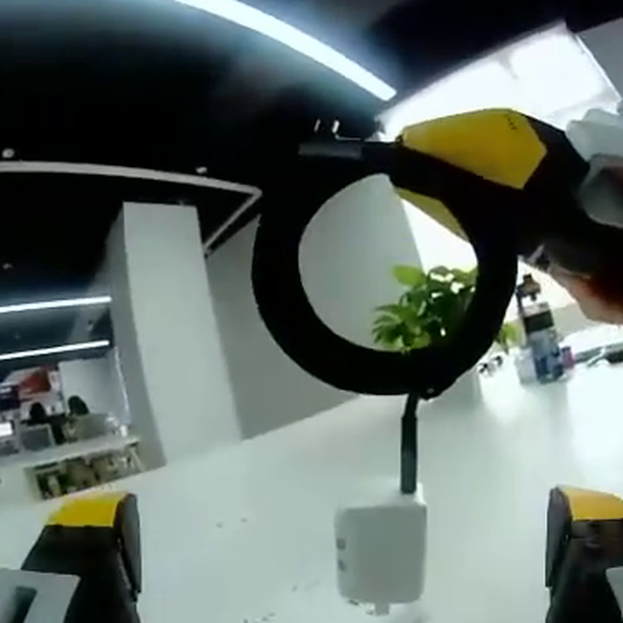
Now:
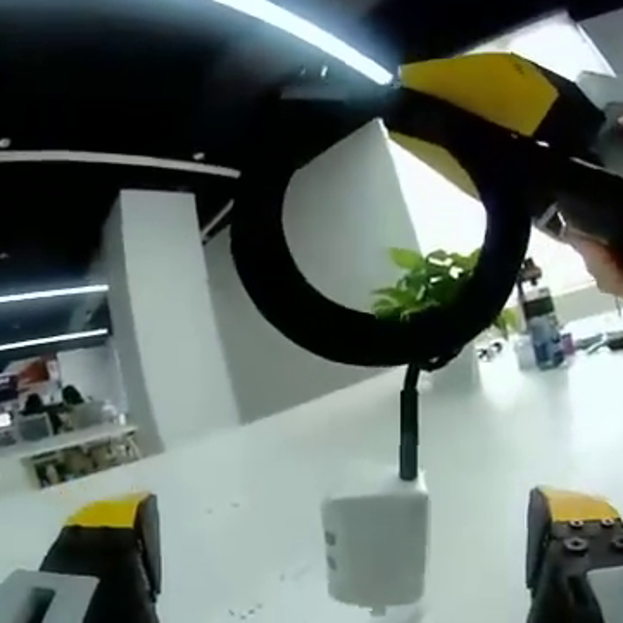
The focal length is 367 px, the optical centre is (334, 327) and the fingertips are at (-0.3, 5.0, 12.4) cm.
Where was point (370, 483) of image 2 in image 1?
[375, 495]
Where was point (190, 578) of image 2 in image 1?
[201, 590]
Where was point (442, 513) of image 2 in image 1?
[440, 523]
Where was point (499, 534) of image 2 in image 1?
[501, 544]
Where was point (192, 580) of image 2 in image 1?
[203, 591]
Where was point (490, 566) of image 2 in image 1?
[492, 575]
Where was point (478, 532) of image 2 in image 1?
[480, 543]
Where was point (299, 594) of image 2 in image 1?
[310, 603]
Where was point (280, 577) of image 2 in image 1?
[292, 588]
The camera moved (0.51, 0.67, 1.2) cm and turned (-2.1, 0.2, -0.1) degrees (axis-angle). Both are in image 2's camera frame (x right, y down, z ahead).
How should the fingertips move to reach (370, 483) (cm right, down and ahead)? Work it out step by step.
Match in image 1: (375, 495)
Lens distortion: too large to triangulate
Depth ≈ 11.7 cm
Right of the camera ≈ 1.2 cm
Down from the camera ≈ 5.3 cm
From the fingertips = (right, down, depth) − fingertips = (1.2, 5.3, 11.7) − (-0.3, 5.0, 12.4) = (1.5, 0.3, -0.7) cm
Between the fingers? yes
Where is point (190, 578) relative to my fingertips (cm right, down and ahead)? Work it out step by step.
Match in image 1: (201, 590)
Lens distortion: too large to triangulate
Depth ≈ 24.2 cm
Right of the camera ≈ -12.3 cm
Down from the camera ≈ 21.6 cm
From the fingertips = (right, down, depth) − fingertips = (-12.3, 21.6, 24.2) − (-0.3, 5.0, 12.4) = (-12.0, 16.6, 11.8) cm
Between the fingers? no
